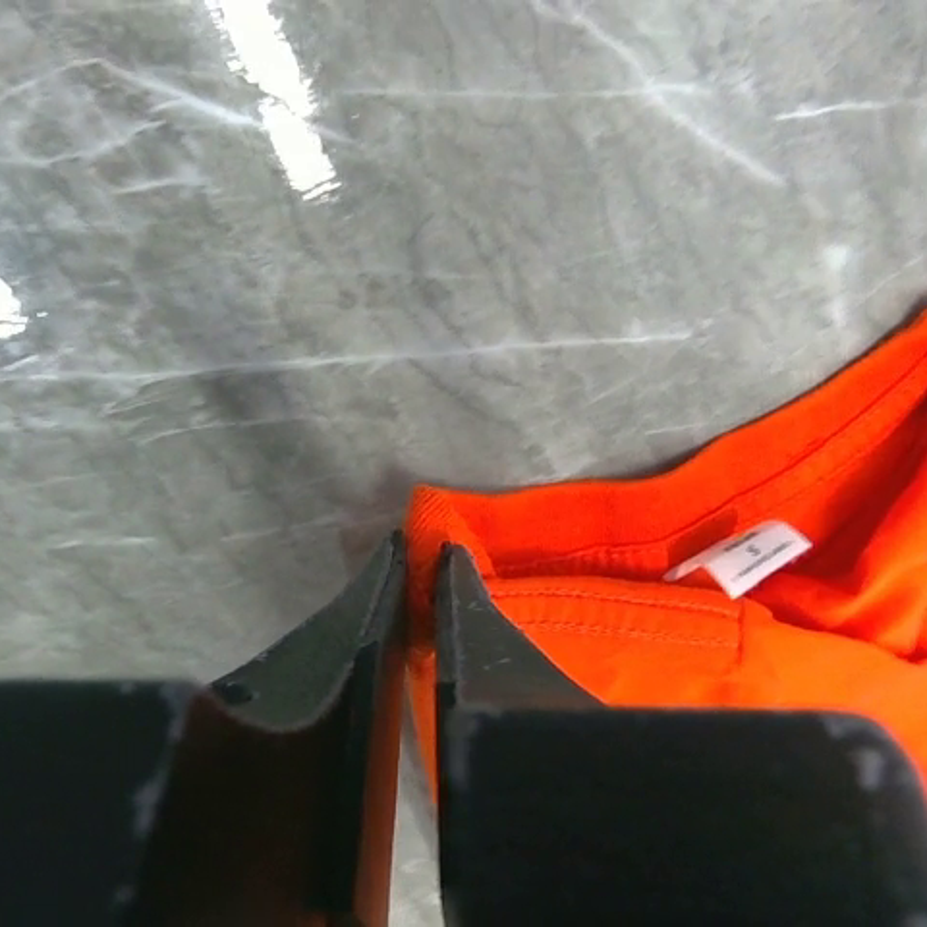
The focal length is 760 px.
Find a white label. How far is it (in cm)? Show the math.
Position in the image: (750, 559)
Endpoints: (727, 542), (752, 587)
Span in the image = √((752 − 727)² + (587 − 542)²) = 51 px
True span ≈ 1.3 cm
Depth = focal length × true span ÷ span in the image = 760 × 1.3 ÷ 51 = 19.4 cm
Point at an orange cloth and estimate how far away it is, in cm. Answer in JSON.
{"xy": [926, 472], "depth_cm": 20.4}
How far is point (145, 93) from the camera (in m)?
0.128
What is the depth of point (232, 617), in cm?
17.2
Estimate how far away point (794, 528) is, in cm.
20.8
